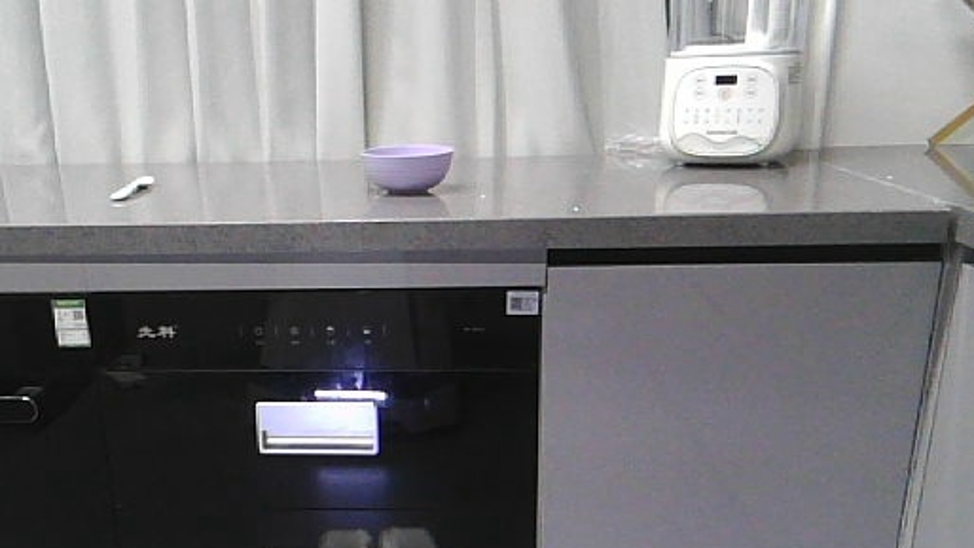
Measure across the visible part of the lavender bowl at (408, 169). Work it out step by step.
Actual span ≈ 11.8 cm
Opposite edges: (364, 169), (450, 169)
Span in pixels = 450 − 364 = 86 px
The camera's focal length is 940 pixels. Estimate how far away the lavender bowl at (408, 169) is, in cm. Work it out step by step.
Depth = focal length × actual span ÷ span in pixels = 940 × 11.8 ÷ 86 = 129.0 cm
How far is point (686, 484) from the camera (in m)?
1.180
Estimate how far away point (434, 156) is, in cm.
127.2
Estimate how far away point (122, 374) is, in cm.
124.6
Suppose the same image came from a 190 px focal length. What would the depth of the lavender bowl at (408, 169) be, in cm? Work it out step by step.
Depth = focal length × actual span ÷ span in pixels = 190 × 11.8 ÷ 86 = 26.1 cm
